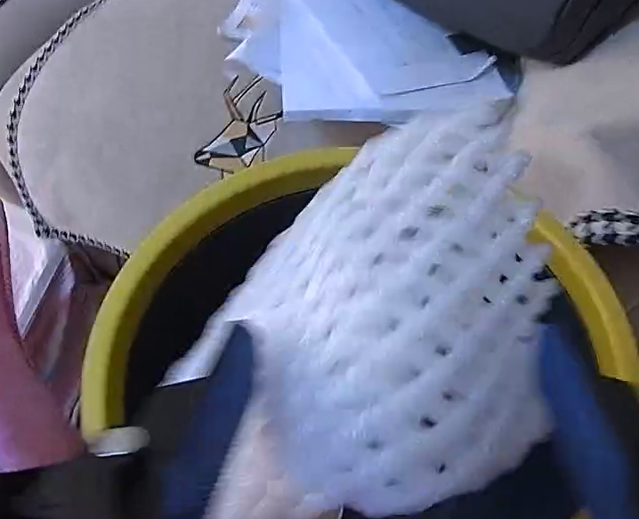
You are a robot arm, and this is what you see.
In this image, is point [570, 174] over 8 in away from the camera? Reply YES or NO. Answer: YES
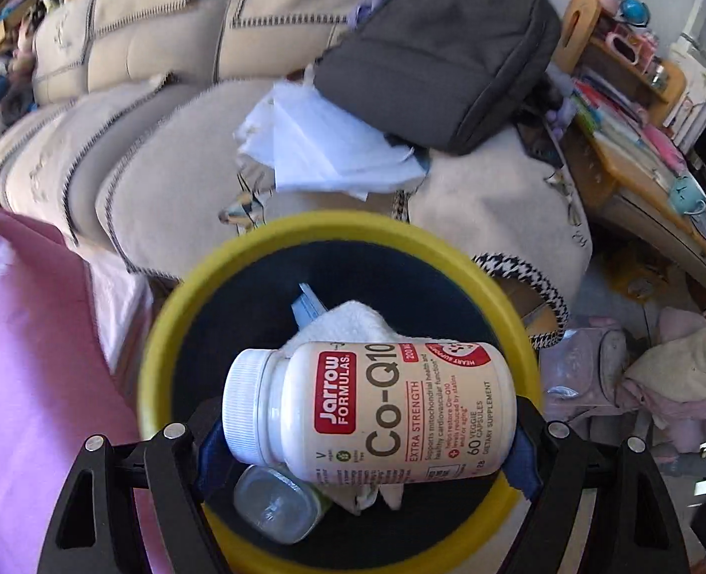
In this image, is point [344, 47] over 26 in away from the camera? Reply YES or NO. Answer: NO
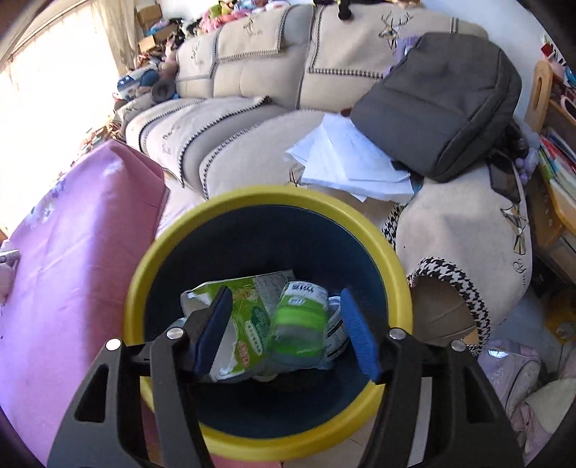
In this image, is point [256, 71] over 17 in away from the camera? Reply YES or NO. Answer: YES
